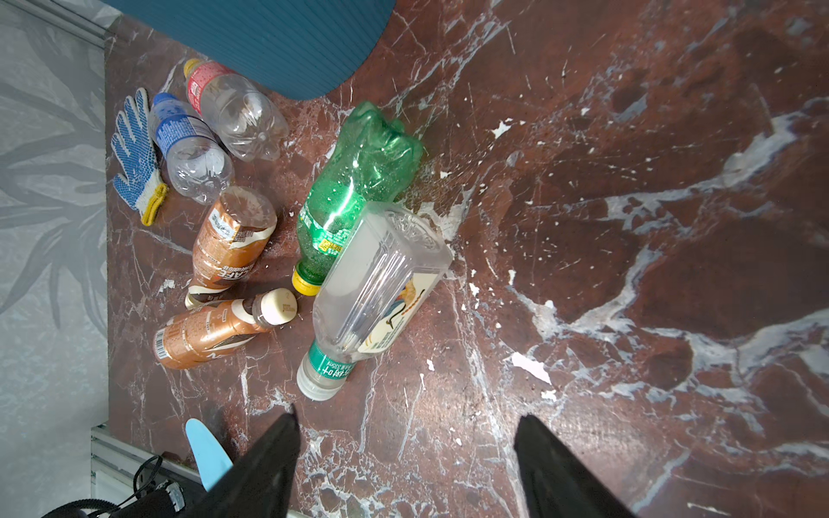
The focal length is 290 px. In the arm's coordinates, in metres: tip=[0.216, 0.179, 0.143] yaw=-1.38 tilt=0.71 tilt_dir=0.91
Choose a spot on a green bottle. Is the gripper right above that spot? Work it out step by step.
Green bottle: at (354, 188)
Where the gripper would land: (492, 343)
Offset right in the picture ≈ -0.077 m
Offset up in the picture ≈ 0.102 m
Picture right, in the arm's axes = (cos(yaw), sin(yaw)) = (cos(-1.38), sin(-1.38)) = (0.190, -0.982)
Picture up, in the arm's axes = (-sin(yaw), cos(yaw)) = (0.982, 0.190)
Move = offset right · picture right + offset up · picture up = -0.077 · (0.190, -0.982) + 0.102 · (0.982, 0.190) = (0.086, 0.095) m
Goal = tip + move = (0.216, 0.179) + (0.086, 0.095) = (0.302, 0.274) m
Length of the move = √(0.086² + 0.095²) = 0.128 m
Lined up (within 0.02 m)? 0.128 ≥ 0.02, so no
